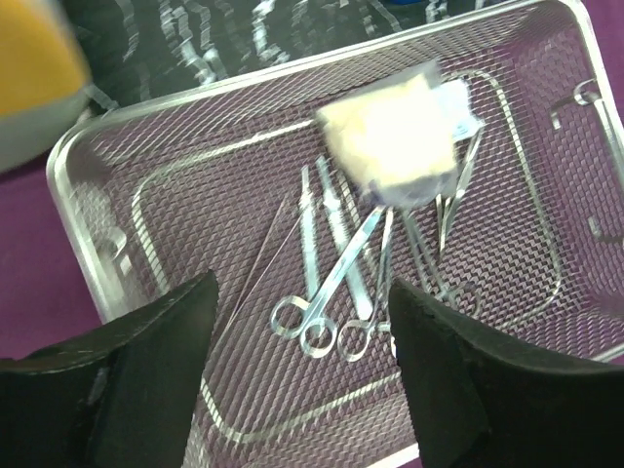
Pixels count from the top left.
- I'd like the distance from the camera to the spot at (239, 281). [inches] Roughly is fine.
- 11 inches
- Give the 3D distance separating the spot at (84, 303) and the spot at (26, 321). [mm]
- 38 millimetres
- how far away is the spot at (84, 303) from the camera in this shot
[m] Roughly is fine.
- 0.26 metres
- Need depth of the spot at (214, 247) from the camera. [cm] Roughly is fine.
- 28 centimetres
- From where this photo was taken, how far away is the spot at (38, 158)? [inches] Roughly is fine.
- 10 inches
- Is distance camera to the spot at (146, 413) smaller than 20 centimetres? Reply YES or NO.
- YES
